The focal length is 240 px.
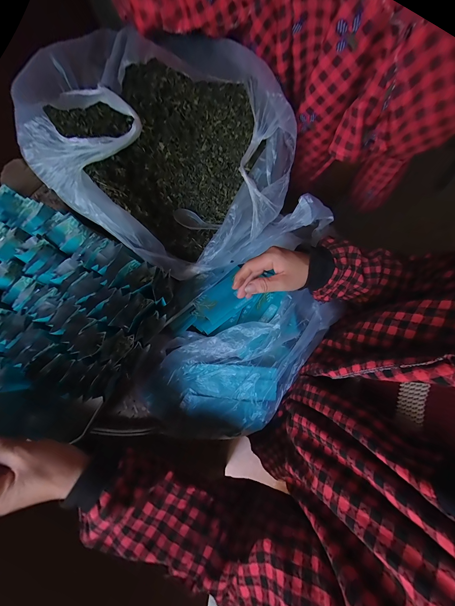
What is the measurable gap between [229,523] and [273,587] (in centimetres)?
8.4

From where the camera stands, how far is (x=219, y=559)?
0.853 ft

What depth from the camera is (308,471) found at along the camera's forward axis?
0.247m

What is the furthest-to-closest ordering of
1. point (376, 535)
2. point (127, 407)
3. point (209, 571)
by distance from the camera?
1. point (127, 407)
2. point (209, 571)
3. point (376, 535)

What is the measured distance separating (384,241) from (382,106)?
1081mm

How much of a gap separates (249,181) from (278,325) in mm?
227

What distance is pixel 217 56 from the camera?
388mm

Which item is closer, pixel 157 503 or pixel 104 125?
pixel 157 503

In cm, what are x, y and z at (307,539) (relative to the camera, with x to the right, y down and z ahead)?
(7.6, 22.4, 21.7)

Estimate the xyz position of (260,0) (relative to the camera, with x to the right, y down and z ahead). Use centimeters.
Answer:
(4.4, -38.9, 32.9)

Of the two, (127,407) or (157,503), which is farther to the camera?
(127,407)

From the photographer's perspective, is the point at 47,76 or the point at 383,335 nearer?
the point at 383,335

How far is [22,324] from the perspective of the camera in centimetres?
34.4

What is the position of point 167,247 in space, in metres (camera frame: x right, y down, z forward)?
(-0.100, -0.093, 0.418)

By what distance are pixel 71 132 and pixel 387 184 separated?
58.4 cm

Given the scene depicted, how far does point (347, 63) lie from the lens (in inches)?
12.30

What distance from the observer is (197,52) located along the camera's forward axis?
1.298 feet

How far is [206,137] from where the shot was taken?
16.18 inches

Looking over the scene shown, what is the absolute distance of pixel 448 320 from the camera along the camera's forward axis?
220mm

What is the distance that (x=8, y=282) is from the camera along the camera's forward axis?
375mm

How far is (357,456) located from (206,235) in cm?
38.6

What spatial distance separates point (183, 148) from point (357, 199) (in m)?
0.448

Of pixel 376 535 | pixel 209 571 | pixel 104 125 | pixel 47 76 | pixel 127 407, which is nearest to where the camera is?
pixel 376 535
